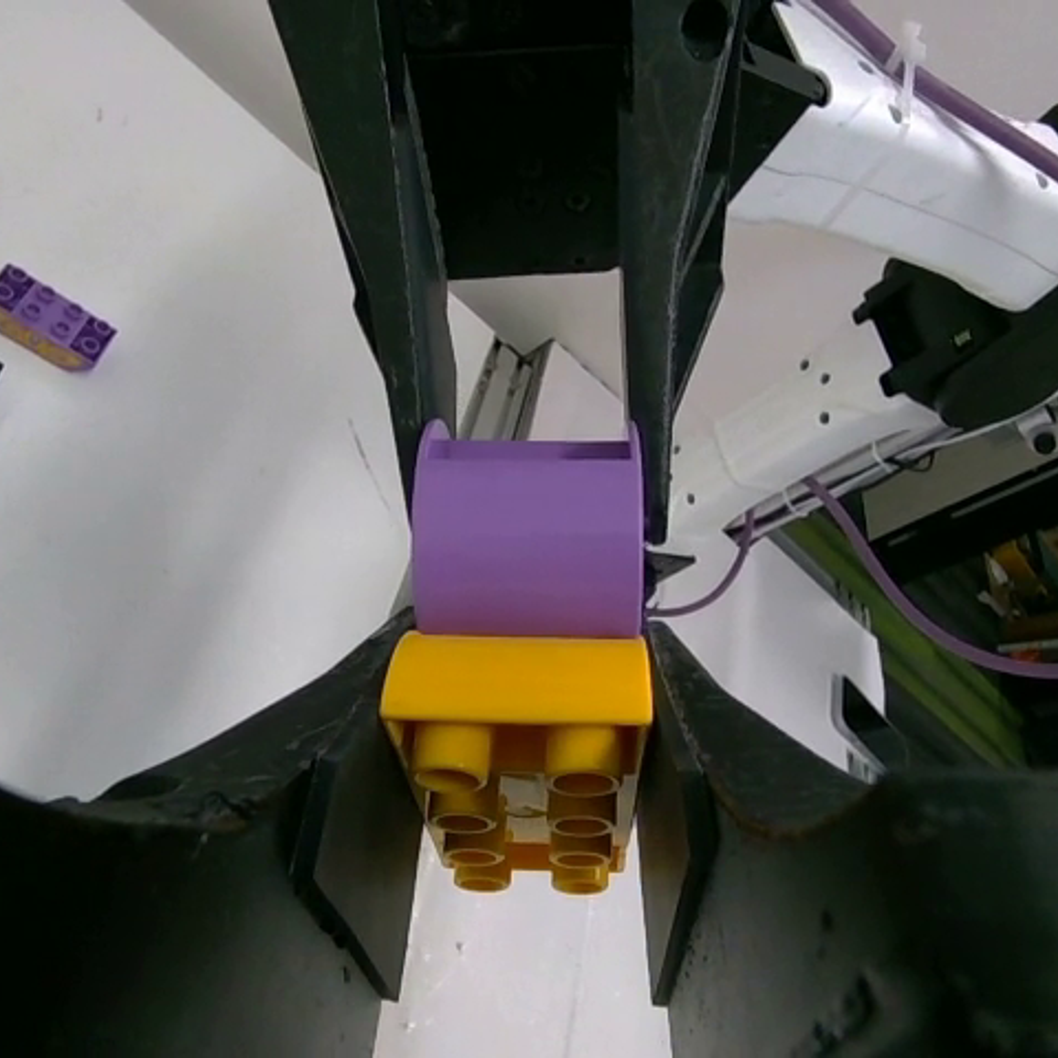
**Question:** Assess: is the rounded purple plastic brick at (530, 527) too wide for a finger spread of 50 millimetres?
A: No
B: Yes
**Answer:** A: No

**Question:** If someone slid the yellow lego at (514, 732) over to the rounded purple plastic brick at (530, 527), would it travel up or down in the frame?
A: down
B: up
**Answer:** B: up

